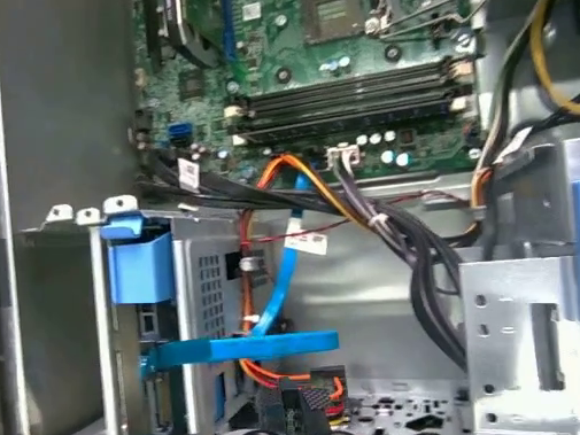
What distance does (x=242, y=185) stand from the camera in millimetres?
259

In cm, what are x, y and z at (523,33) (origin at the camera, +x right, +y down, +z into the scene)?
(13.7, -10.8, 27.8)

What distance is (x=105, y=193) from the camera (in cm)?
30.2

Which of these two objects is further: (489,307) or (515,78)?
(515,78)

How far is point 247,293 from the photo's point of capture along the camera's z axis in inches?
10.62

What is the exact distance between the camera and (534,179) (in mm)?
184

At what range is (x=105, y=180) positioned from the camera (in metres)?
0.302

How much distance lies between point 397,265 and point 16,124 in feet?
0.807

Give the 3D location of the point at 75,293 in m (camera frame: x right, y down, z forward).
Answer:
(-0.129, 0.046, 0.265)

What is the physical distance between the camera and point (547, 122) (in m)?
0.287

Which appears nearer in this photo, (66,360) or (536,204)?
(536,204)

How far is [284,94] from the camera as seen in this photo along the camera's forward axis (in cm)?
31.8

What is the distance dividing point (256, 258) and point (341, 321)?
91 millimetres

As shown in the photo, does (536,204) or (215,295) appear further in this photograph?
(215,295)

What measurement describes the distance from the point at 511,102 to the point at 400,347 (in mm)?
174

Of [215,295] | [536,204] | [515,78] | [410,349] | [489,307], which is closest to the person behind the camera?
[489,307]

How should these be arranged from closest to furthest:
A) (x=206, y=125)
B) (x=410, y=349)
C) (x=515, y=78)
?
1. (x=515, y=78)
2. (x=410, y=349)
3. (x=206, y=125)

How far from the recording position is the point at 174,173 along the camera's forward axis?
27.6cm

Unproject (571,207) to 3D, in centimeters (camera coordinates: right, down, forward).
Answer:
(9.0, -0.3, 15.0)

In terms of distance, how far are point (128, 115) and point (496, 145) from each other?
256 millimetres

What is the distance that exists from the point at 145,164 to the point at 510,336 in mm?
279

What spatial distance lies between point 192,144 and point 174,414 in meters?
0.199

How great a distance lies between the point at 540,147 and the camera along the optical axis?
16.5 centimetres
